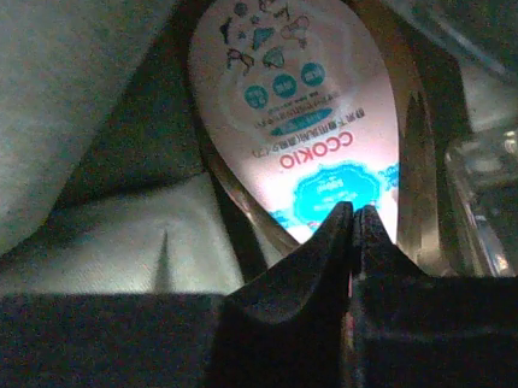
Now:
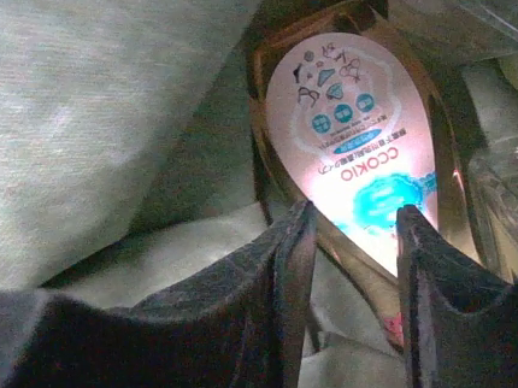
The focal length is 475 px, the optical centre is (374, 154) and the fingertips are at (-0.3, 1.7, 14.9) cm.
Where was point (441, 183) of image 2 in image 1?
[404, 177]
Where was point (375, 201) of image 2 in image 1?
[321, 195]
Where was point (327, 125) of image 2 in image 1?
[263, 100]
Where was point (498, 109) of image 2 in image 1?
[490, 82]
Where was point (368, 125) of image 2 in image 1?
[316, 103]
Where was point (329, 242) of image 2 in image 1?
[266, 235]
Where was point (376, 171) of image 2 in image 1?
[323, 160]
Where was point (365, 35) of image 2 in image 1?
out of view
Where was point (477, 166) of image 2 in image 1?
[451, 161]
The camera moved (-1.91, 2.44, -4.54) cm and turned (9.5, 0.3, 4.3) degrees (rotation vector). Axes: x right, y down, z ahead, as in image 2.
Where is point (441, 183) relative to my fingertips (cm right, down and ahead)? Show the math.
In image 1: (404, 177)
Lens distortion: small
With the camera's turn undone = (404, 177) rotated by (-9.5, -0.3, -4.3) degrees = (407, 255)
Shift in y = 255 - 183 = 72 px
Pixels from centre = 255 - 154 = 101 px
Depth = (focal length * move down - pixels from centre * move ahead) / shift = (475 * 2.44 - 101 * (-4.54)) / 72 = (1159 - (-458.54)) / 72 = 1617.54 / 72 = 22.5 cm
Right of the camera = (x - centre x) * depth / focal length = (441 - 374) * 22.5 / 475 = 3.2 cm
Down from the camera = (y - centre y) * depth / focal length = (183 - 154) * 22.5 / 475 = 1.4 cm
Offset = (right, down, depth) - fingertips = (3.2, 1.4, 22.5) - (-0.3, 1.7, 14.9) = (3.5, -0.3, 7.6) cm
Between the fingers? no
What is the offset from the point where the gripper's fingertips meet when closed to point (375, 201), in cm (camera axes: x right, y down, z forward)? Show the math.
In image 1: (321, 195)
Lens distortion: small
With the camera's turn undone = (321, 195) rotated by (-9.5, -0.3, -4.3) degrees = (323, 280)
Shift in y = 280 - 201 = 79 px
Pixels from centre = 280 - 154 = 126 px
Depth = (focal length * move down - pixels from centre * move ahead) / shift = (475 * 2.44 - 126 * (-4.54)) / 79 = (1159 - (-572.04)) / 79 = 1731.04 / 79 = 21.9 cm
Right of the camera = (x - centre x) * depth / focal length = (375 - 374) * 21.9 / 475 = 0.0 cm
Down from the camera = (y - centre y) * depth / focal length = (201 - 154) * 21.9 / 475 = 2.2 cm
Offset = (right, down, depth) - fingertips = (0.0, 2.2, 21.9) - (-0.3, 1.7, 14.9) = (0.3, 0.5, 7.0) cm
Between the fingers? no
